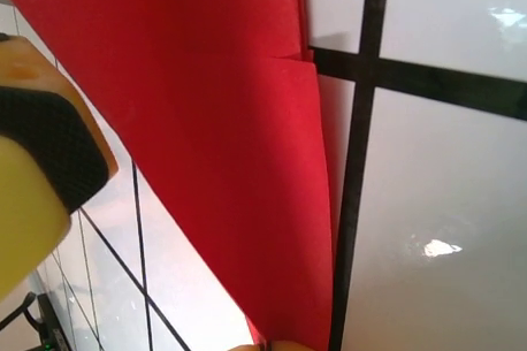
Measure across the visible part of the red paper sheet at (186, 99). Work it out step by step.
Actual span ≈ 3.6 cm
Edges: (125, 145), (299, 15)
Span in pixels = √((299 − 125)² + (145 − 15)²) = 217 px
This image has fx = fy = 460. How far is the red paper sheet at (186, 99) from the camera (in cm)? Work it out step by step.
Distance = focal length × actual span / span in pixels = 460 × 3.6 / 217 = 7.6 cm
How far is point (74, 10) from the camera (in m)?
0.071
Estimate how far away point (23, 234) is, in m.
0.058
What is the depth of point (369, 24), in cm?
6.1
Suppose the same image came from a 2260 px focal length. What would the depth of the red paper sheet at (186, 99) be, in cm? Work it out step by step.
Distance = focal length × actual span / span in pixels = 2260 × 3.6 / 217 = 37.5 cm
